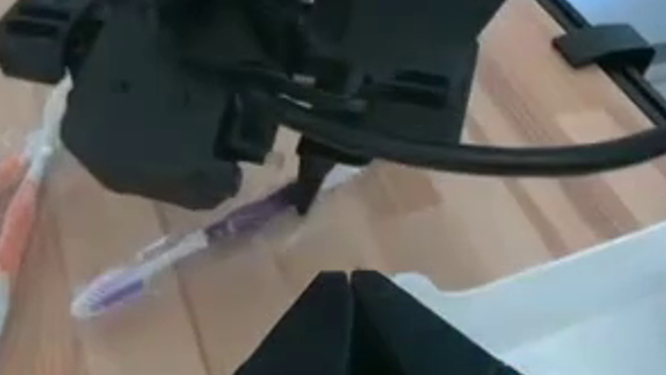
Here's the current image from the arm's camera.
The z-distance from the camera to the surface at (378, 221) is 34.9 centimeters.
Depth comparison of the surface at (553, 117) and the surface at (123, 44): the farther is the surface at (553, 117).
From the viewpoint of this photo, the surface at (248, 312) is 30.7 centimeters away.
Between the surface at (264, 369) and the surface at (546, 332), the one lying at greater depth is the surface at (546, 332).
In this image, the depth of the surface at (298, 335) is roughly 8.2 centimeters.
